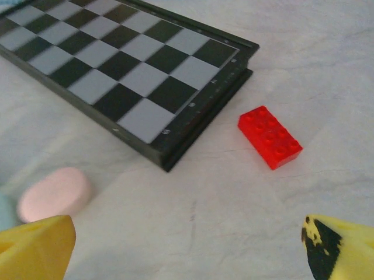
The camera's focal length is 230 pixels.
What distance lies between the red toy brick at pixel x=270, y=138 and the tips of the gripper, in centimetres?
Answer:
roughly 16.2 cm
